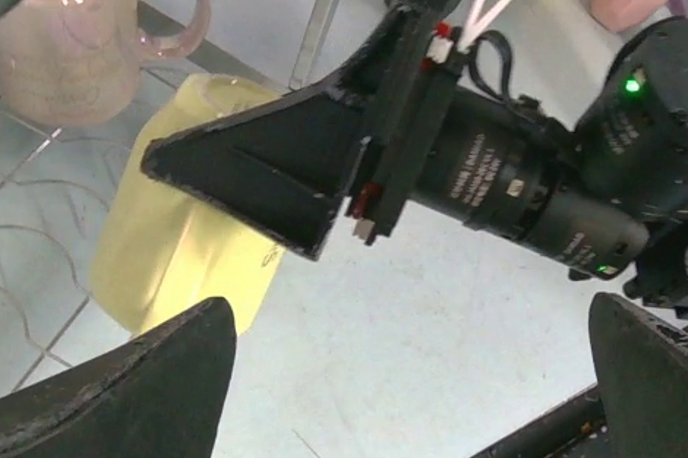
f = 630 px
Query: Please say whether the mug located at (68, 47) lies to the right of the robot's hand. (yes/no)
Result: No.
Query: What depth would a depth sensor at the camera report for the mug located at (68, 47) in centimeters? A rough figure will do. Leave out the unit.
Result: 34
